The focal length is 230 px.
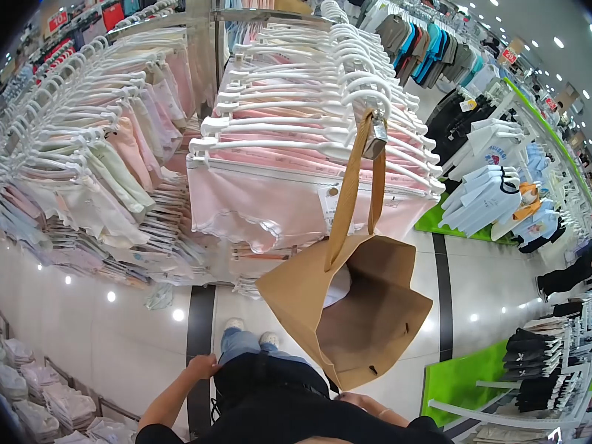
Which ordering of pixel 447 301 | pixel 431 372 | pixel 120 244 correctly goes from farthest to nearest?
pixel 447 301, pixel 431 372, pixel 120 244

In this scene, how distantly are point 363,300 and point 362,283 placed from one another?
4.6cm

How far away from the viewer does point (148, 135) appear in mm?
307

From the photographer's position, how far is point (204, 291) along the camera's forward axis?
3.934ft

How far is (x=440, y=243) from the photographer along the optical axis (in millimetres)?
1532

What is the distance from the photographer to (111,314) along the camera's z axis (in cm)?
207.6

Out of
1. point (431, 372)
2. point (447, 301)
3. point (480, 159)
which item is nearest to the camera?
point (480, 159)

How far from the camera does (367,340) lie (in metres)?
0.284

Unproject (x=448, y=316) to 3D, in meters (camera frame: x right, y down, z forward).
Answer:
(1.096, 0.676, 1.270)

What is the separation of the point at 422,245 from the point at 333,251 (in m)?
1.627

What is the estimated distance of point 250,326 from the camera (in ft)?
3.512

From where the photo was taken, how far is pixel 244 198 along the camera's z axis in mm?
258

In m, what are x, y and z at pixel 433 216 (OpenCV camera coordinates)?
(1.026, -0.048, 1.485)

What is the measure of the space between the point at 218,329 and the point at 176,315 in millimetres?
1855

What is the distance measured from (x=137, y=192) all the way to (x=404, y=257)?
1.218 ft

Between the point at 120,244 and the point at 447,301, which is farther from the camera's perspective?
the point at 447,301

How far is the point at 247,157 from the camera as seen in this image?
0.217 metres

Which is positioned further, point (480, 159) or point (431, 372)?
point (431, 372)

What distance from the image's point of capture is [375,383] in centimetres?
127.4

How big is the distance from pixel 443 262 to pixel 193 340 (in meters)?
1.789

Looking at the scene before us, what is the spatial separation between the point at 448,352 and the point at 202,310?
5.444 ft

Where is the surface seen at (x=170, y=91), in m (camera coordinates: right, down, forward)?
(-0.215, -0.223, 0.298)
